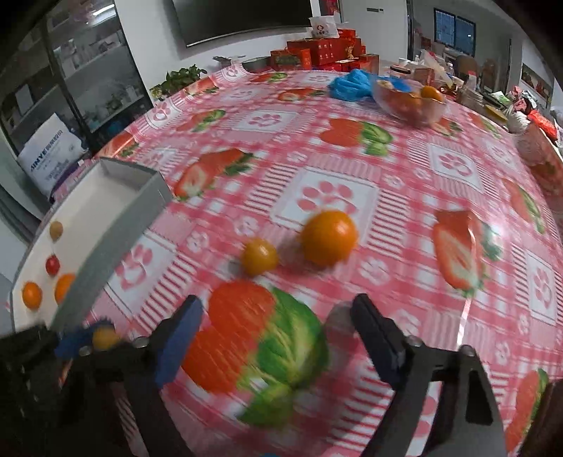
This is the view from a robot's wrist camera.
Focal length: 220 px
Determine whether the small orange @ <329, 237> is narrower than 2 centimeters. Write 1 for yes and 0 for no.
0
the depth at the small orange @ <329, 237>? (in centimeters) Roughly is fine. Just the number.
12
